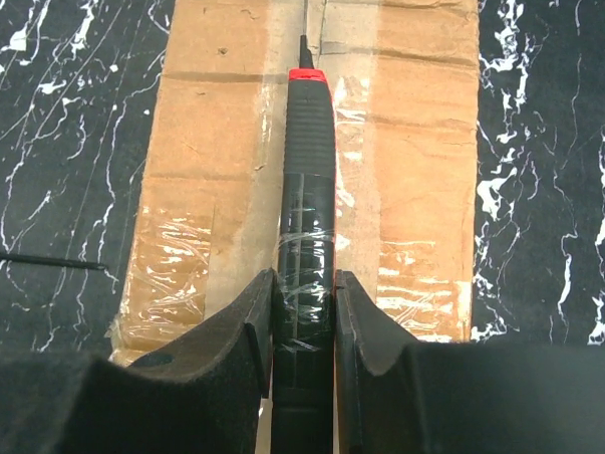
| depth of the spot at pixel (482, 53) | 430 mm |
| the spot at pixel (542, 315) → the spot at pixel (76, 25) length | 497 mm |
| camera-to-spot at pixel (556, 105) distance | 430 mm |
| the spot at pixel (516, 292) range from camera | 396 mm |
